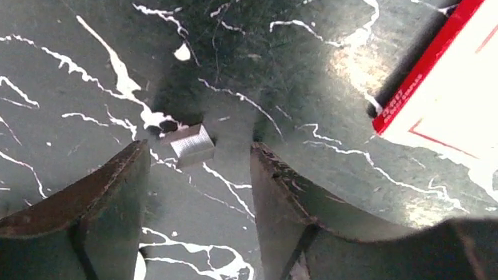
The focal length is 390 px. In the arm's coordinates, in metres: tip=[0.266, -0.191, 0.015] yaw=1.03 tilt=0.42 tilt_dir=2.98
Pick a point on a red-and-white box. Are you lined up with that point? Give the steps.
Red-and-white box: pixel (456, 107)
Going straight down, the gripper lands at: (200, 141)
Gap right in the picture: about 0.081 m
Gap up in the picture: about 0.030 m
Picture right, in the arm's axes = (cos(yaw), sin(yaw)) = (cos(1.03), sin(1.03)) = (0.515, 0.857)
Picture up, in the arm's axes = (-sin(yaw), cos(yaw)) = (-0.857, 0.515)
Move = gap right * picture right + gap up * picture up = 0.081 * (0.515, 0.857) + 0.030 * (-0.857, 0.515) = (0.016, 0.085) m
Goal = tip + move = (0.266, -0.191) + (0.016, 0.085) = (0.282, -0.106) m
Distance to move = sqrt(0.016^2 + 0.085^2) = 0.086 m
Lined up (within 0.02 m)? 0.086 >= 0.02, so no
